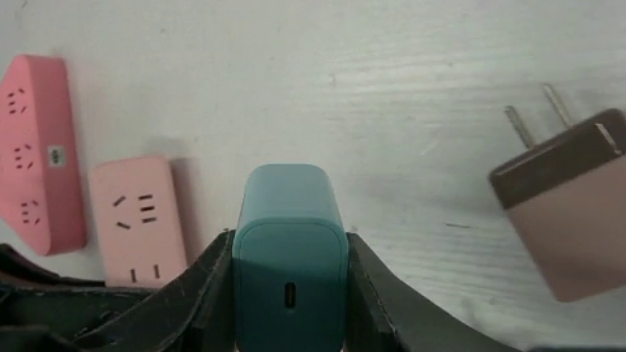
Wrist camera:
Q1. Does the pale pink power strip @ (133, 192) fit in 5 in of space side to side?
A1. yep

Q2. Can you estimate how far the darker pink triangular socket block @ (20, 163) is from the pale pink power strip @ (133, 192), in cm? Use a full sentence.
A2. The direct distance between the pale pink power strip @ (133, 192) and the darker pink triangular socket block @ (20, 163) works out to 15.1 cm.

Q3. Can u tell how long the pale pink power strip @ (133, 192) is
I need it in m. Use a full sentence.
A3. In the real world, the longest dimension of the pale pink power strip @ (133, 192) is about 0.072 m.

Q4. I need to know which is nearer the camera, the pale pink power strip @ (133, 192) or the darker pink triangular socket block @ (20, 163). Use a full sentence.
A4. Of the pale pink power strip @ (133, 192) and the darker pink triangular socket block @ (20, 163), the one in front from the camera's view is the pale pink power strip.

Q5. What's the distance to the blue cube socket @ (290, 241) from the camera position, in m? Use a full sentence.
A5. From the lens, the blue cube socket @ (290, 241) is about 0.121 m away.

